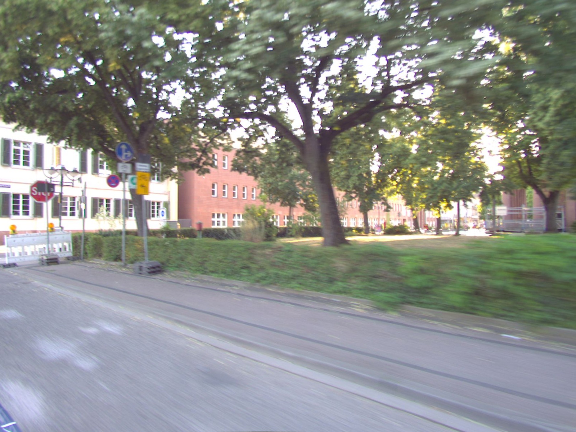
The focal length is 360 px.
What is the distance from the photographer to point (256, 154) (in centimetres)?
1676

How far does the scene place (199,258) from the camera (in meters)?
9.03

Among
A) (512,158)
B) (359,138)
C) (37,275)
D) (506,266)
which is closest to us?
(506,266)

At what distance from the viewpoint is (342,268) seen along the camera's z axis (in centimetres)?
656

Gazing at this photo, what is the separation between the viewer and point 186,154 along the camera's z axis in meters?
16.5

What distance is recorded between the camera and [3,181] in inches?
879

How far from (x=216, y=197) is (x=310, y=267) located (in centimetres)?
3127

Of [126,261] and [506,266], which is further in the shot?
[126,261]

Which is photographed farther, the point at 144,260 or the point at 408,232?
the point at 408,232

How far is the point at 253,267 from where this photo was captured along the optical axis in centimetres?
823

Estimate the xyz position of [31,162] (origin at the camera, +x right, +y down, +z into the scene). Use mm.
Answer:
(-17725, -3623, 23719)

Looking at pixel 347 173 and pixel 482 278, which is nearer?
pixel 482 278

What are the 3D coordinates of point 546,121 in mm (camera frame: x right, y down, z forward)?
(14276, -5090, 20901)

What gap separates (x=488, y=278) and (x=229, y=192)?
113 feet

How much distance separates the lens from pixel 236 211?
128 ft

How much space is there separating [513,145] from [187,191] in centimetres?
2858

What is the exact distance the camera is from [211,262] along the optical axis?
8707mm

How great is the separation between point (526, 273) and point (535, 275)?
0.14m

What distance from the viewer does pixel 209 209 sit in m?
36.0

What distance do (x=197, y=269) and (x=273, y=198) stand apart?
1647 cm

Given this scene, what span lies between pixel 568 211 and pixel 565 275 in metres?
51.5

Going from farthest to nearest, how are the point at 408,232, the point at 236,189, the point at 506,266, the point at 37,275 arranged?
1. the point at 236,189
2. the point at 408,232
3. the point at 37,275
4. the point at 506,266

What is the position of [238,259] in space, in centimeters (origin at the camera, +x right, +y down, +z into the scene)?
(-113, 97, 812)
